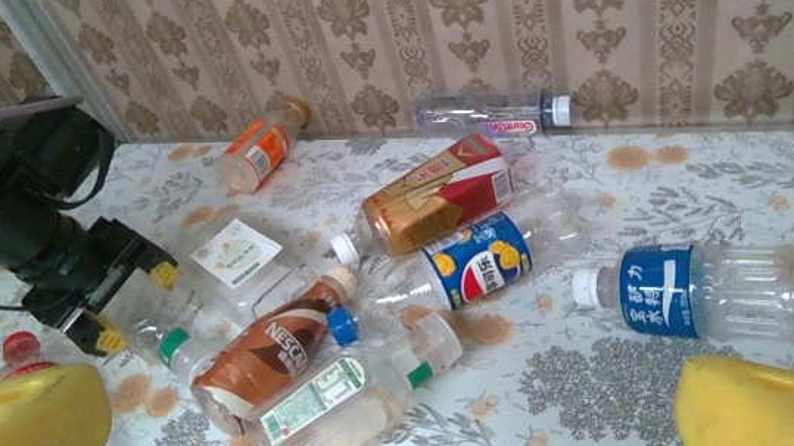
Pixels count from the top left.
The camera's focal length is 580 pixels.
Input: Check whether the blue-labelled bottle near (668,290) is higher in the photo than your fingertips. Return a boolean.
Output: true
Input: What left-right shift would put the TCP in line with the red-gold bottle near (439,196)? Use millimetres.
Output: 53 millimetres right
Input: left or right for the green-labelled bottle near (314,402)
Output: left
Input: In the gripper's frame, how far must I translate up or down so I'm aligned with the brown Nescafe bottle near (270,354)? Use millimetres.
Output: 247 millimetres down
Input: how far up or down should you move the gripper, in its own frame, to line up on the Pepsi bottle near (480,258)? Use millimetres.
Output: 190 millimetres down
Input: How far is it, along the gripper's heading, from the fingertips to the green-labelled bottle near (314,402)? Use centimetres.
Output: 22.0 centimetres
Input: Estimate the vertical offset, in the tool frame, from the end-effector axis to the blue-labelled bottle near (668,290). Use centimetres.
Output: 16.9 centimetres down
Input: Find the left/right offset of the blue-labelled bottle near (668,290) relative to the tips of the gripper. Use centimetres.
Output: 19.5 centimetres right
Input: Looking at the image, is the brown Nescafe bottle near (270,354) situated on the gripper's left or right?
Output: left
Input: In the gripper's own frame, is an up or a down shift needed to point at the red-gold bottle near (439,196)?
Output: down
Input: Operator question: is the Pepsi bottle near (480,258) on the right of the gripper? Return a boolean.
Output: true
